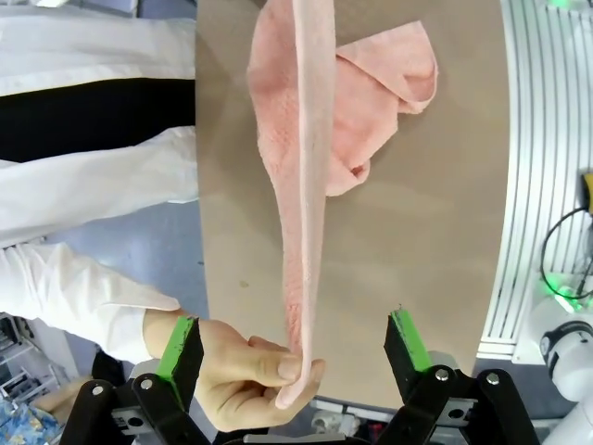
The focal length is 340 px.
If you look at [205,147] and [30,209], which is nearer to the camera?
[30,209]

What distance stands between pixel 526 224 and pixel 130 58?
83.5 cm

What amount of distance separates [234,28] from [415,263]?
22.18 inches

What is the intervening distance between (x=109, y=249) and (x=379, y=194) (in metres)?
2.200

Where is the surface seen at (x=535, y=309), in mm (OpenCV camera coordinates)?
(542, 183, 608)

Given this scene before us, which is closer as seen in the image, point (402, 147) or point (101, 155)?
point (101, 155)

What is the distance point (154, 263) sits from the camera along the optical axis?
79.60 inches

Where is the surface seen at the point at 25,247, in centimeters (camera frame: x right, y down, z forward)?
(-39.2, 2.7, 37.5)

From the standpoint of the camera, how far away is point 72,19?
0.369 m

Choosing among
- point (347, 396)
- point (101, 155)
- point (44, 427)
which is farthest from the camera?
point (44, 427)

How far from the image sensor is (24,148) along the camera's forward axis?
1.107 ft

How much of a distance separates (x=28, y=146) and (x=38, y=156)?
0.023 m

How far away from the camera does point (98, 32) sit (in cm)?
41.7

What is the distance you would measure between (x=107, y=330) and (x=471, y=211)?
555 millimetres

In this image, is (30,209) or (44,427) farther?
(44,427)

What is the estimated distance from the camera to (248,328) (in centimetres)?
72.6

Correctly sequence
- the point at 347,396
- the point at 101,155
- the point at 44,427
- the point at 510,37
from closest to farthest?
1. the point at 101,155
2. the point at 510,37
3. the point at 347,396
4. the point at 44,427

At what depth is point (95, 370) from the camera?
2.344 metres

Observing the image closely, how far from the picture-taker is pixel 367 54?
0.492 meters

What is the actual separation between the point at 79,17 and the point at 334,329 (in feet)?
2.434

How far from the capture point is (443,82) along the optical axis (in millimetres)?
475

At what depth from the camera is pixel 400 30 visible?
18.66 inches

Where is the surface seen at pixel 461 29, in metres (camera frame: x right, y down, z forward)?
(0.275, -0.328, 0.438)
